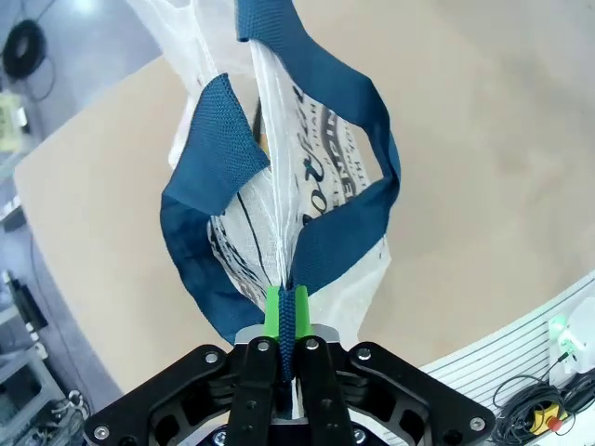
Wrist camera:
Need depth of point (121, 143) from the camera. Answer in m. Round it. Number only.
0.36
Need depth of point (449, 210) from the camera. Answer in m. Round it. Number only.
0.33
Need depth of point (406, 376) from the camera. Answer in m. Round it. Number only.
0.10
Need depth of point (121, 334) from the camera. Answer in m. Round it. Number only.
0.42
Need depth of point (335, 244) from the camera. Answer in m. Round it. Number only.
0.17
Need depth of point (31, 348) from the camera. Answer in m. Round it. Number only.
1.53
